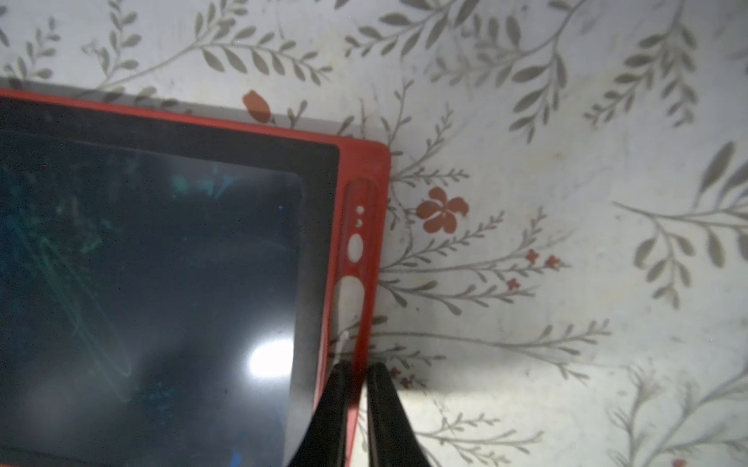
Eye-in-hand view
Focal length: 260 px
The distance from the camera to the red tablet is 8.6 cm.
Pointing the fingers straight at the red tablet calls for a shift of 5.8 cm left and 4.8 cm up.
